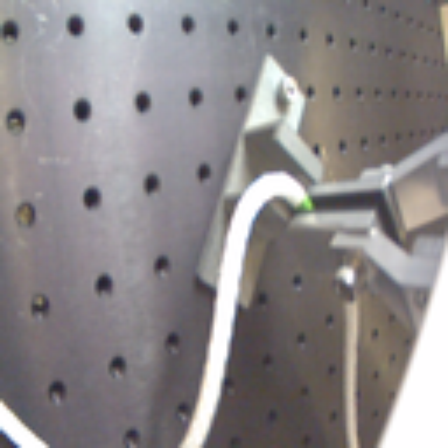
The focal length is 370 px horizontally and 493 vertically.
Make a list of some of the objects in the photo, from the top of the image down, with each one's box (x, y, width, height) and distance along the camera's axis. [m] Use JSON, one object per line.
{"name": "perforated metal panel", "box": [0, 0, 448, 448], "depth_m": 0.133}
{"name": "gray metal bracket", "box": [196, 56, 126, 252], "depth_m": 0.151}

